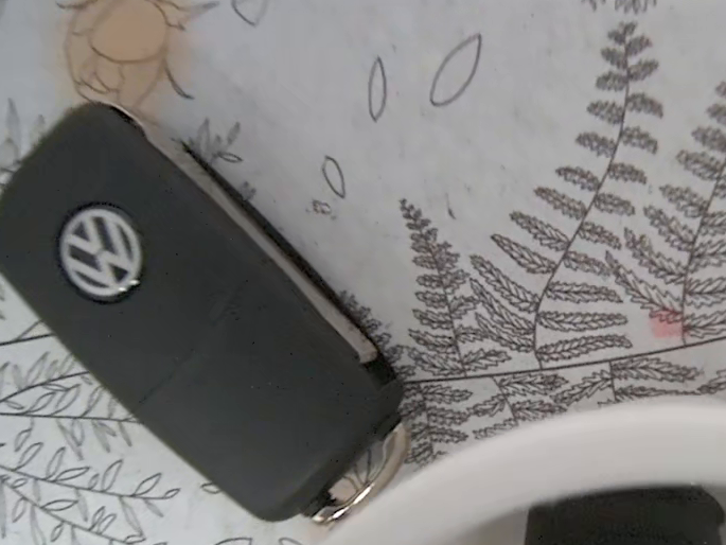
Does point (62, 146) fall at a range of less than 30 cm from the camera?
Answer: Yes.
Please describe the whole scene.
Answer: A dark folding car key with a silver Volkswagen badge and a metal ring lies on a pale surface printed with ferns, leaves and other plant drawings. At the bottom right, part of a white object with a curved edge can be seen, with something black by it.
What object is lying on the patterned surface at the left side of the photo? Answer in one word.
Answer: Key
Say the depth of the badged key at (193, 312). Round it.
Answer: 12 cm.
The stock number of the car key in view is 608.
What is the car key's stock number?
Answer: It is 608.
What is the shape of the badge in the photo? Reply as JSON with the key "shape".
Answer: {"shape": "round"}
